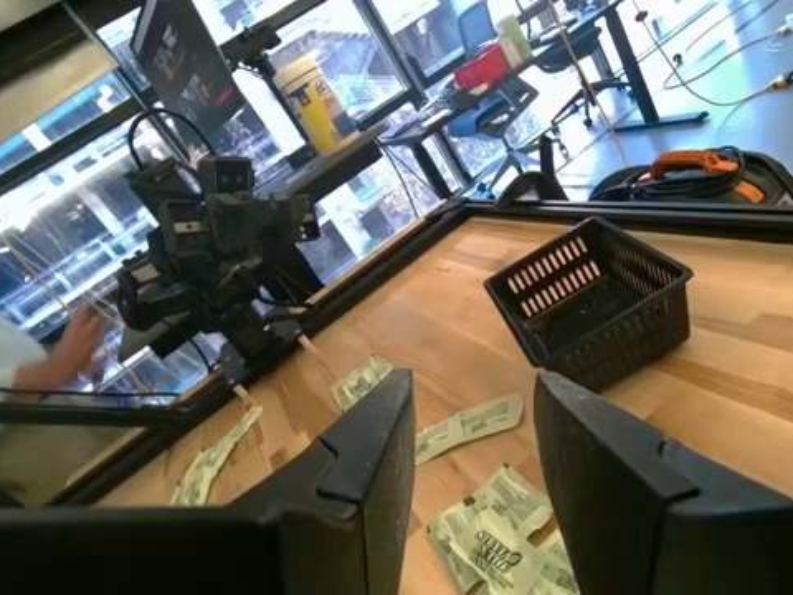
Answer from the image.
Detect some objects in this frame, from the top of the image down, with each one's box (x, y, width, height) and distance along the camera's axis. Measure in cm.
1. red box: [453, 43, 57, 46]; 243.7 cm
2. yellow container: [274, 55, 85, 99]; 136.6 cm
3. black plastic basket: [484, 218, 208, 174]; 44.7 cm

